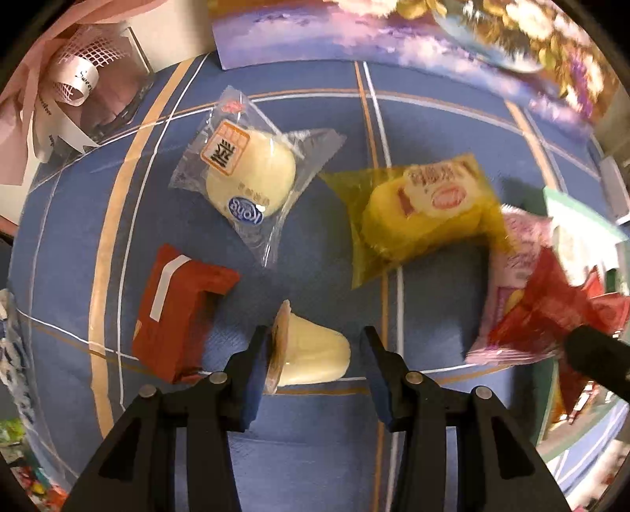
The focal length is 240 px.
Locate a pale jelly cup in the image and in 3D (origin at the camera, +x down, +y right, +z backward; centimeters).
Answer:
[310,352], at (3.6, -0.1, -10.3)

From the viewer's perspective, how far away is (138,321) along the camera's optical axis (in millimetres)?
116

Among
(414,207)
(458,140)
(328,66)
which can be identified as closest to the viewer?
(414,207)

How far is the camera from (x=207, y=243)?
0.148 metres

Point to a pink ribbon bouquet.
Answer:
(63,79)

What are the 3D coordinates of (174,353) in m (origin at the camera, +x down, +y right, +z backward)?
(0.046, -0.077, -0.111)

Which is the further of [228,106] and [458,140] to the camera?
[458,140]

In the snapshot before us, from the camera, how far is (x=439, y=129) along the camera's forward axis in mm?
163

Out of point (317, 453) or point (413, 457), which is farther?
point (317, 453)

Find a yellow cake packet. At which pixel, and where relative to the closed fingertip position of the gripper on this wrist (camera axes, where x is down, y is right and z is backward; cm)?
[425,212], offset (-6.2, 5.2, 2.8)

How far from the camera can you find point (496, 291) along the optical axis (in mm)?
114

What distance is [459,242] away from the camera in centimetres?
14.3

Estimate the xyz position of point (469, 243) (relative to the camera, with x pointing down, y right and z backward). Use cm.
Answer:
(-1.8, 10.7, -14.2)

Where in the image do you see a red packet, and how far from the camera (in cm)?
(177, 310), 11.6 cm

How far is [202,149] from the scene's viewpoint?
0.119 metres

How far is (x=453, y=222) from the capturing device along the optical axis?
102 millimetres

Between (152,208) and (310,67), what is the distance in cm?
20.5

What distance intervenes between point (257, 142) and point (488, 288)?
0.531 feet

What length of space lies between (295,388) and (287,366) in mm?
42

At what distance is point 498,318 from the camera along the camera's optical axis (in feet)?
0.358

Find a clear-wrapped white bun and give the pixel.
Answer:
(247, 177)

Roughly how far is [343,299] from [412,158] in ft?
0.382
